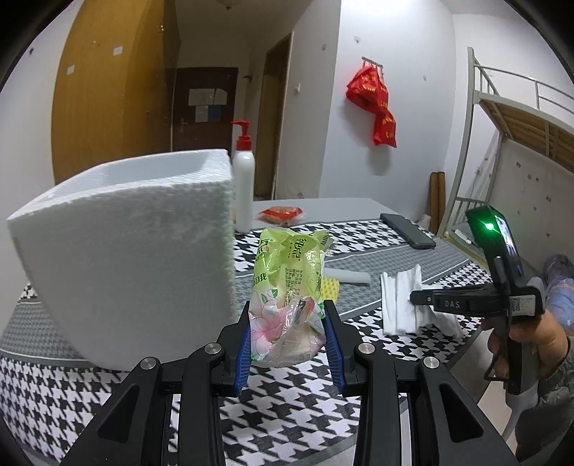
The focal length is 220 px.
Operator: Would the white foam box seen at column 135, row 248 be farther from the viewpoint than the desk seen at column 293, row 404?
Robot: Nope
Operator: Estimate the distance from the camera to the spot at column 230, row 247. [m]
Robot: 0.116 meters
Operator: Between the spot at column 339, row 162 and the spot at column 244, row 83, which is at greater depth?
Robot: The spot at column 244, row 83
Operator: closer one? the spot at column 135, row 197 / the spot at column 304, row 242
Robot: The spot at column 135, row 197
Operator: How far is the desk seen at column 293, row 404 away from the white foam box seen at column 135, row 248 (m)?
Robot: 0.163 meters
Operator: Distance between the spot at column 135, row 197 and the spot at column 310, row 308 please
[m]
Robot: 0.098 meters
